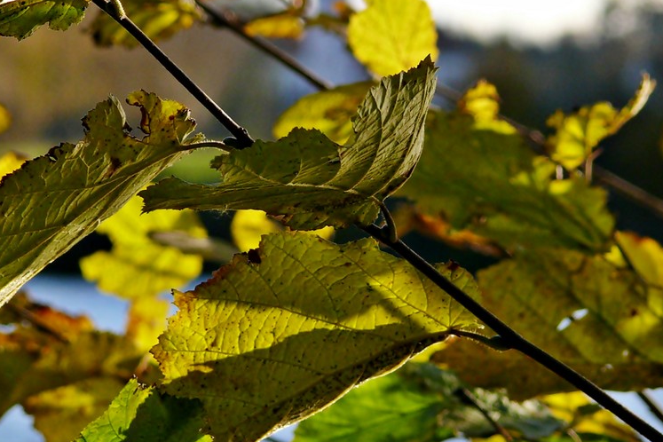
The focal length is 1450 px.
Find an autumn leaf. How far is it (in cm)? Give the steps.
Location: (299, 333)
Opposite edges: (163, 383), (467, 274)
Span in the image = √((467 − 163)² + (383 − 274)²) = 323 px
Real span ≈ 7.1 cm
Depth = focal length × real span / span in the image = 1450 × 7.1 / 323 = 31.9 cm
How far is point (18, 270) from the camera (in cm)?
29.3
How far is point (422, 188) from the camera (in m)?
0.444
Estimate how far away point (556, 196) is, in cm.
44.6
